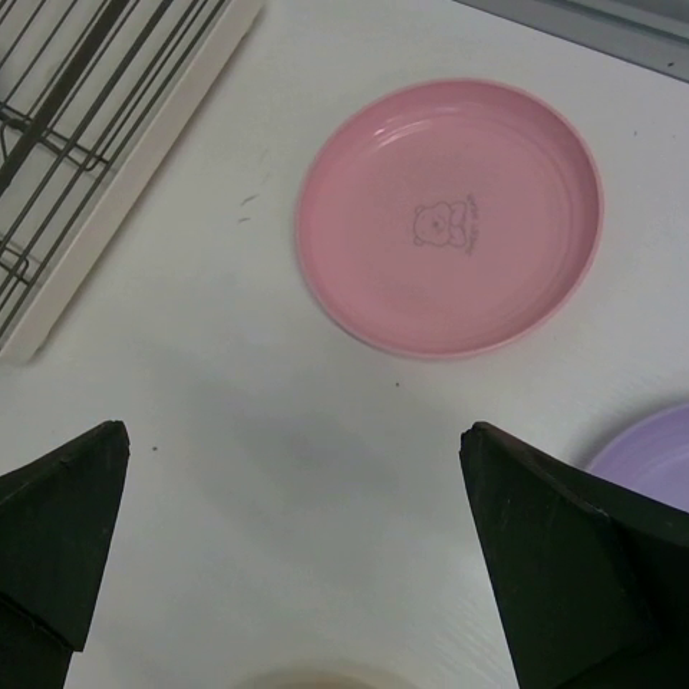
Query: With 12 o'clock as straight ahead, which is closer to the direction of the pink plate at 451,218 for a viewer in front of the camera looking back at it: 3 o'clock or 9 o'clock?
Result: 9 o'clock
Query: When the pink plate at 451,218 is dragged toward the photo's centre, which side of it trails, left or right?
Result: right
